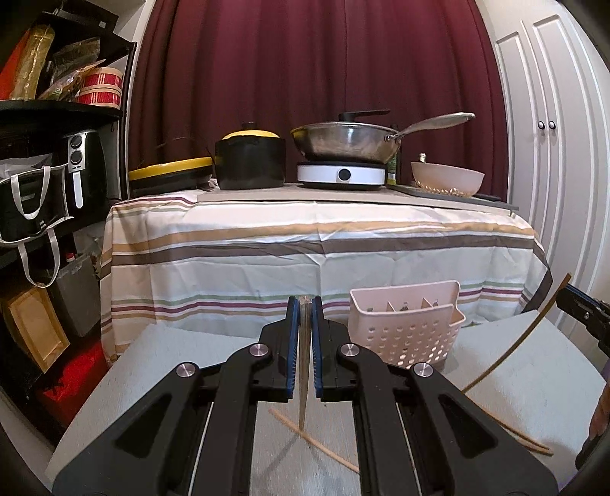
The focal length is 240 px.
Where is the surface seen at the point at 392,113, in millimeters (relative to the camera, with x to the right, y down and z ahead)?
(368, -566, 835)

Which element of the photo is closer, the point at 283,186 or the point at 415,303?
the point at 415,303

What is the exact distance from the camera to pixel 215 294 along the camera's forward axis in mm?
511

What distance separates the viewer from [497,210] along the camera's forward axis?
492mm

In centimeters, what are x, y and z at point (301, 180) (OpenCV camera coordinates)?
(-1.0, -17.8, 61.8)

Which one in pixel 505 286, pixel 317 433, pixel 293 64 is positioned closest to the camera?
pixel 317 433

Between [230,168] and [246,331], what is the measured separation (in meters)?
0.43

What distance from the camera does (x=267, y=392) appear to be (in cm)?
6.3

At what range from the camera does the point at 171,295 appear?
49.3 centimetres

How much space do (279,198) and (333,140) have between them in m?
0.19

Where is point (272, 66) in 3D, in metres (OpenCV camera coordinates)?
(-0.142, -0.776, 0.786)

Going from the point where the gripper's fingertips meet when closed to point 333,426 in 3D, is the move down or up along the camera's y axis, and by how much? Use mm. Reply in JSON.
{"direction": "down", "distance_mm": 200}

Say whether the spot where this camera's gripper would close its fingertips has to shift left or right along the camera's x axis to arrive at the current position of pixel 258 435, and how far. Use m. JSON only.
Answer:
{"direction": "left", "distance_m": 0.059}

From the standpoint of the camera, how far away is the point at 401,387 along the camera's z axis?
0.06 m

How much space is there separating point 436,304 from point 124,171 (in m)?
1.09

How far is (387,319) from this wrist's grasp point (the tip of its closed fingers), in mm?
174

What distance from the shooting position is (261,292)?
50.3cm

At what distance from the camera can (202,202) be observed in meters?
0.53

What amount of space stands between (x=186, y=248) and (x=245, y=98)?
28.90 inches

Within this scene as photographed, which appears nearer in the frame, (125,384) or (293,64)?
(125,384)

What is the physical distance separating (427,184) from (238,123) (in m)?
0.78

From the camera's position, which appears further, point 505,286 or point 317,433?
point 505,286

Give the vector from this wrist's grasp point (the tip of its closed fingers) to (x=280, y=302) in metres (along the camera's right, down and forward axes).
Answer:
(-0.056, 0.089, 0.377)

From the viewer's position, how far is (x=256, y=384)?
64 millimetres

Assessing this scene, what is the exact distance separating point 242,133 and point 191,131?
50.2 cm

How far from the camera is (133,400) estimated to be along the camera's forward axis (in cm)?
22.9

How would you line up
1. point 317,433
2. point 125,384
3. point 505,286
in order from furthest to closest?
point 505,286, point 125,384, point 317,433
